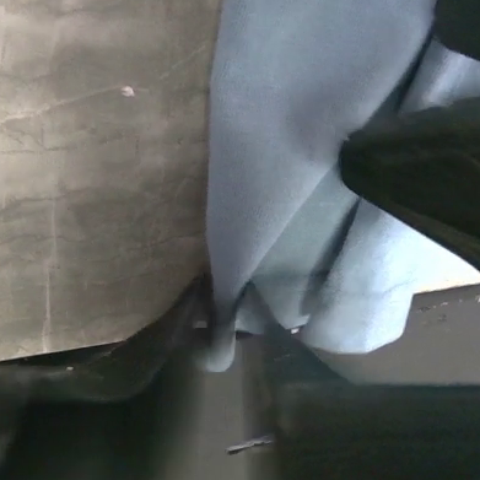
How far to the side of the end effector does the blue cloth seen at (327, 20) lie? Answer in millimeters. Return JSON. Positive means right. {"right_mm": 24}
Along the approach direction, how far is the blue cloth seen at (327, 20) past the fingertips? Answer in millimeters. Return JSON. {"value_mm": 24}
